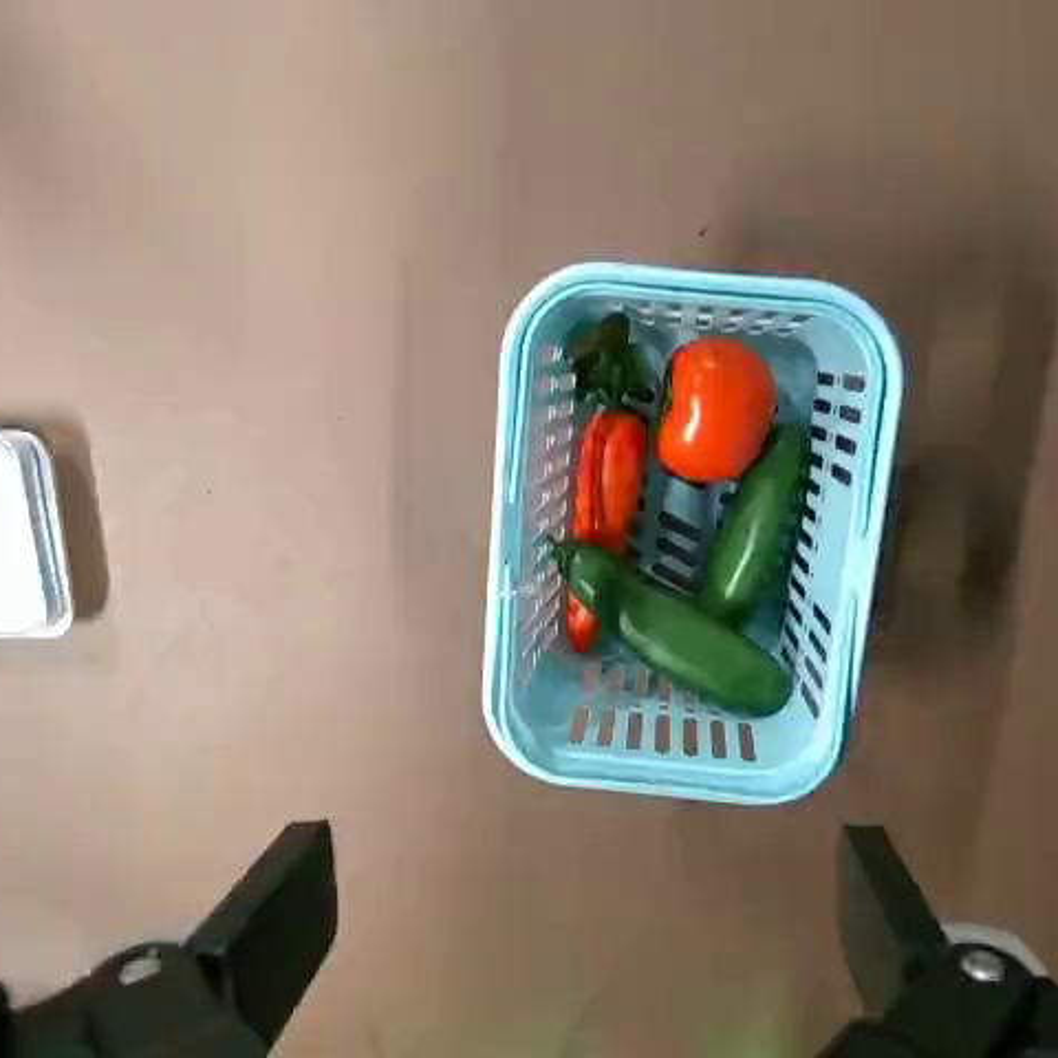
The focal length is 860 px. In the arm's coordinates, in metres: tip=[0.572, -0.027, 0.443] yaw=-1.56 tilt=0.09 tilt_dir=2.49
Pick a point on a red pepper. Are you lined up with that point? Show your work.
Red pepper: at (607, 488)
Where the gripper would land: (663, 494)
Offset right in the image ≈ -0.036 m
Offset up in the image ≈ 0.010 m
Image right, in the arm's axes = (cos(yaw), sin(yaw)) = (cos(-1.56), sin(-1.56)) = (0.011, -1.000)
Image up, in the arm's axes = (-sin(yaw), cos(yaw)) = (1.000, 0.011)
Move = offset right × image right + offset up × image up = -0.036 × (0.011, -1.000) + 0.010 × (1.000, 0.011) = (0.010, 0.036) m
Goal = tip + move = (0.572, -0.027) + (0.010, 0.036) = (0.582, 0.009) m
Distance to move = √(0.010² + 0.036²) = 0.037 m
Lined up (within 0.02 m)? 0.037 ≥ 0.02, so no
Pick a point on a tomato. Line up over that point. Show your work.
Tomato: at (715, 408)
Where the gripper would land: (663, 494)
Offset right in the image ≈ 0.032 m
Offset up in the image ≈ 0.062 m
Image right, in the arm's axes = (cos(yaw), sin(yaw)) = (cos(-1.56), sin(-1.56)) = (0.011, -1.000)
Image up, in the arm's axes = (-sin(yaw), cos(yaw)) = (1.000, 0.011)
Move = offset right × image right + offset up × image up = 0.032 × (0.011, -1.000) + 0.062 × (1.000, 0.011) = (0.062, -0.031) m
Goal = tip + move = (0.572, -0.027) + (0.062, -0.031) = (0.634, -0.058) m
Distance to move = √(0.062² + (-0.031)²) = 0.069 m
Already lined up (within 0.02 m)? 0.069 ≥ 0.02, so no
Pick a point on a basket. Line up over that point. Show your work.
Basket: at (523, 684)
Where the gripper would land: (663, 494)
Offset right in the image ≈ -0.078 m
Offset up in the image ≈ -0.095 m
Image right, in the arm's axes = (cos(yaw), sin(yaw)) = (cos(-1.56), sin(-1.56)) = (0.011, -1.000)
Image up, in the arm's axes = (-sin(yaw), cos(yaw)) = (1.000, 0.011)
Move = offset right × image right + offset up × image up = -0.078 × (0.011, -1.000) + (-0.095) × (1.000, 0.011) = (-0.096, 0.077) m
Goal = tip + move = (0.572, -0.027) + (-0.096, 0.077) = (0.476, 0.050) m
Distance to move = √((-0.096)² + 0.077²) = 0.123 m
Already lined up (within 0.02 m)? 0.123 ≥ 0.02, so no
